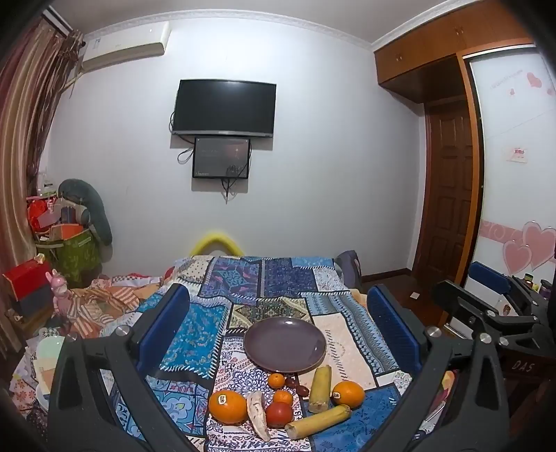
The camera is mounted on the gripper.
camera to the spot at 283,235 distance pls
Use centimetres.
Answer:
169.5 centimetres.
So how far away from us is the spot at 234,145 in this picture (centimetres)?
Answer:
139.0 centimetres.
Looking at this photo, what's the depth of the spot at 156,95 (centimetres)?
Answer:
121.4 centimetres.
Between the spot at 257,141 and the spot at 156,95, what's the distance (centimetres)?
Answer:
89.8 centimetres.
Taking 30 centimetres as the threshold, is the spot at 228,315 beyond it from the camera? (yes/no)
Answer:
Yes.
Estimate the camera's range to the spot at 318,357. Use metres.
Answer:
0.404 metres.
